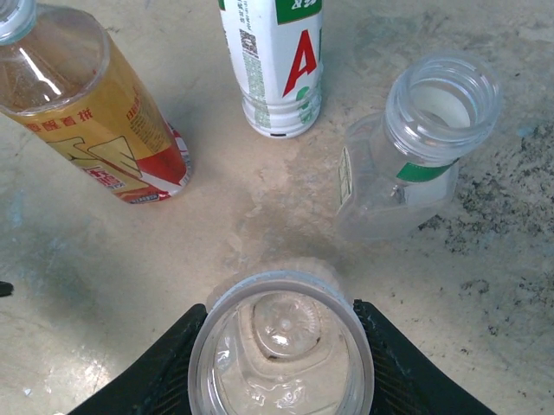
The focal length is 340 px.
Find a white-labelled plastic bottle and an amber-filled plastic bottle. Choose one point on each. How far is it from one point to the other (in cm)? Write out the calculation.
White-labelled plastic bottle: pixel (273, 35), depth ≈ 18.1 cm
Amber-filled plastic bottle: pixel (70, 86), depth ≈ 15.7 cm
Difference in the image plane ≈ 10.1 cm
Depth difference = 18.1 - 15.7 = 2.4 cm
Total distance = √(difference in the image plane² + depth difference²) = √(10.1² + 2.4²) = 10.4 cm
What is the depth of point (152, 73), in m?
0.324
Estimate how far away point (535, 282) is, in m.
0.252
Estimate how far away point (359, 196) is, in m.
0.191
